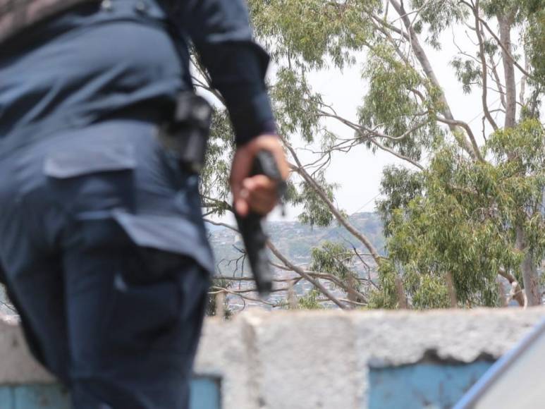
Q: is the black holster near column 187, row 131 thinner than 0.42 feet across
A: Yes
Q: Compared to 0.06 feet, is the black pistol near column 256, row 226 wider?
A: Yes
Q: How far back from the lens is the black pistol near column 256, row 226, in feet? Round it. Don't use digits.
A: Seven feet
